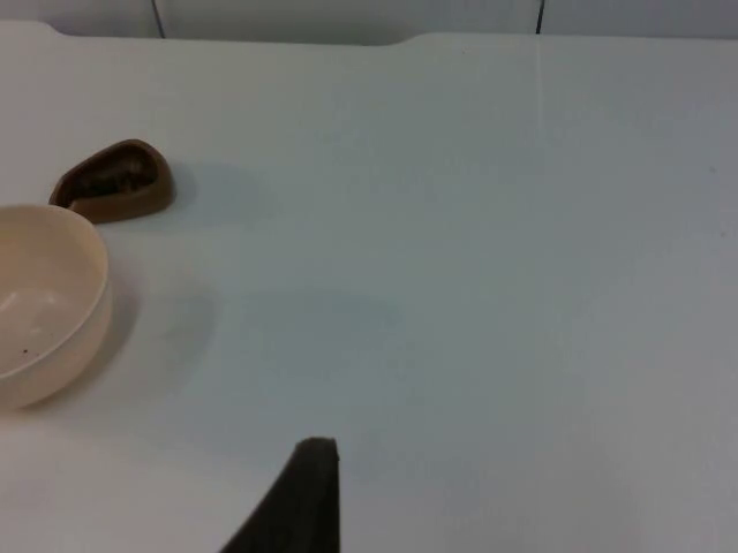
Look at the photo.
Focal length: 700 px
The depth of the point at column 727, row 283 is 0.496 m.
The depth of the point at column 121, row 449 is 0.429 m.
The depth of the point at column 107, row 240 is 0.548 m.
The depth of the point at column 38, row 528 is 0.400 m.
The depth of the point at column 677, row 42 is 0.702 m.
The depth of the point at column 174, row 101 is 0.664 m.
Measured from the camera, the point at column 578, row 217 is 0.545 m away.
